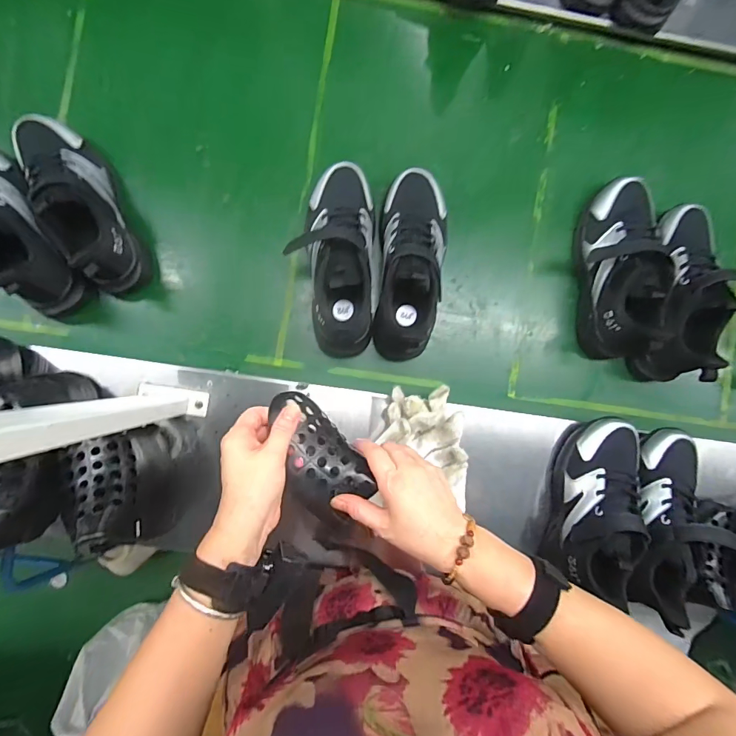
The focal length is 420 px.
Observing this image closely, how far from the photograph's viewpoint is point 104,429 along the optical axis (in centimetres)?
35.0

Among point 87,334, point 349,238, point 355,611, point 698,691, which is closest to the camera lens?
point 698,691

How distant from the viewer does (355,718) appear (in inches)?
9.70

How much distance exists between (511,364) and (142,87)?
2.057 feet

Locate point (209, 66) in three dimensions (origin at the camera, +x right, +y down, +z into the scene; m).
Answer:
(-0.216, -0.413, 0.569)

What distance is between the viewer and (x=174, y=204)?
1.878 ft

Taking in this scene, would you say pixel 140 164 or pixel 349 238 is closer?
pixel 349 238

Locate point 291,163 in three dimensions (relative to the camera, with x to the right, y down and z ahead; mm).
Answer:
(-108, -287, 584)

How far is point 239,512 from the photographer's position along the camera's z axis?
13.27 inches

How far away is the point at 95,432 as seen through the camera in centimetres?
33.8

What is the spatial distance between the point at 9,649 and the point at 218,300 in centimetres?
144.9

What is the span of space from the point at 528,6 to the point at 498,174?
0.235 m

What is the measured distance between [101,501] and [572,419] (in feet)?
1.912

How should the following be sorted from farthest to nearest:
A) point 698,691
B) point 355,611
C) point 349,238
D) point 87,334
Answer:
point 87,334
point 349,238
point 355,611
point 698,691

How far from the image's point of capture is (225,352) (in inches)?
22.80

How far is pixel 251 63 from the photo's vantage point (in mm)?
577

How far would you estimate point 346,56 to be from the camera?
0.581m

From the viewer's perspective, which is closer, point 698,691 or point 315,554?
point 698,691

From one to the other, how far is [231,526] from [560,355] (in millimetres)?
520

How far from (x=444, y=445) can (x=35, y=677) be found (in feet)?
5.320

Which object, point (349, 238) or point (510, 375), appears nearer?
point (349, 238)

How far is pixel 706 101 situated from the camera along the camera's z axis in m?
0.617

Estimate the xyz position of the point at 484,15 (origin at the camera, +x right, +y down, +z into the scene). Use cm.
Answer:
(16.7, -50.5, 59.6)
